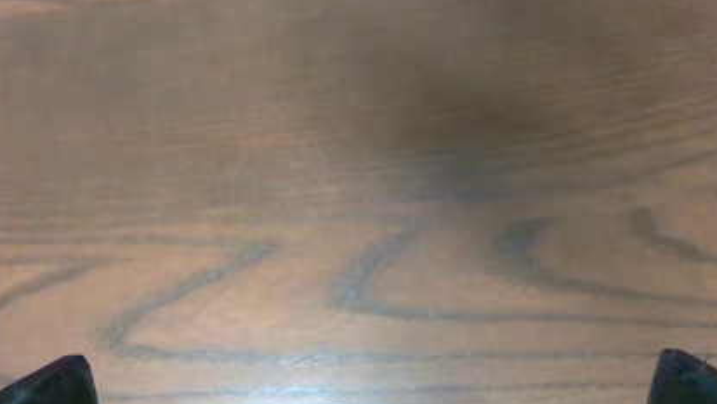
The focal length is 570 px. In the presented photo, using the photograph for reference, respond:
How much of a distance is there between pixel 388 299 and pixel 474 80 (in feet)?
0.469

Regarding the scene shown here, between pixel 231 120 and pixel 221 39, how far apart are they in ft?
0.190

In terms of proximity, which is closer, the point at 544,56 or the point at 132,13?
the point at 544,56

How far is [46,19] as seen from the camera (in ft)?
1.260

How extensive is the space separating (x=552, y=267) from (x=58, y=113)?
323mm

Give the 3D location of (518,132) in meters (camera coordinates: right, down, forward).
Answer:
(0.095, -0.041, 0.334)

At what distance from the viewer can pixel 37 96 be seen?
37.1 centimetres

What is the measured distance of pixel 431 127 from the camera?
13.38 inches

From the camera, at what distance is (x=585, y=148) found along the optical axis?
0.327m

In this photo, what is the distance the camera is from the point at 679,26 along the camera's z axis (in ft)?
1.111

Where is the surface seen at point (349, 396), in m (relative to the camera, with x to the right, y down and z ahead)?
(-0.005, 0.106, 0.309)

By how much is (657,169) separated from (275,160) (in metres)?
0.224

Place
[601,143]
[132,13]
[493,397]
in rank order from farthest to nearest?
[132,13]
[601,143]
[493,397]

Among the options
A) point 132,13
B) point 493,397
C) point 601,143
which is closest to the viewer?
point 493,397

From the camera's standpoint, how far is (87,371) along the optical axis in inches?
3.83

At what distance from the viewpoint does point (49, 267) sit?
343mm

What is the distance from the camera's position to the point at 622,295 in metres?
0.307

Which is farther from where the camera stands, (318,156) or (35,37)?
(35,37)

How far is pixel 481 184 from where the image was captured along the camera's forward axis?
12.94 inches

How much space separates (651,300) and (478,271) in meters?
0.095

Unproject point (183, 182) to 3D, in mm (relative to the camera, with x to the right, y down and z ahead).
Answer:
(-107, -12, 347)

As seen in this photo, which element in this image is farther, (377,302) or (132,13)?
(132,13)

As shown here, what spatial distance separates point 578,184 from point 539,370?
10.7 cm
